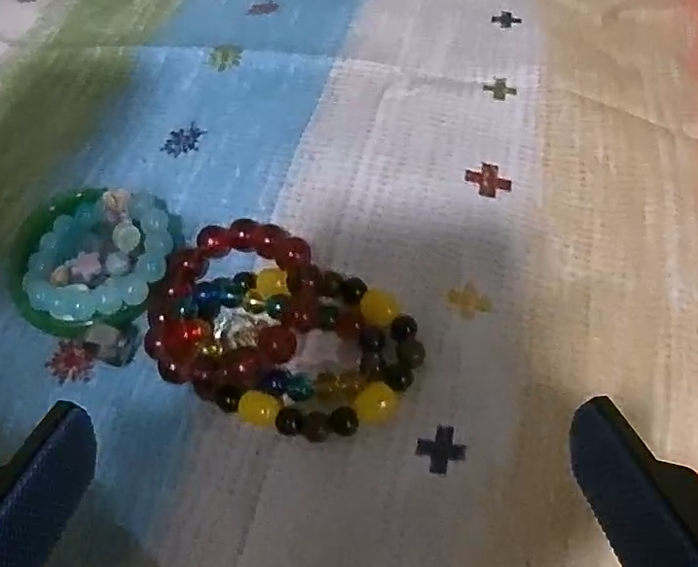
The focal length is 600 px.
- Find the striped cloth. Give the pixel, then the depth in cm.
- (685,156), 25 cm
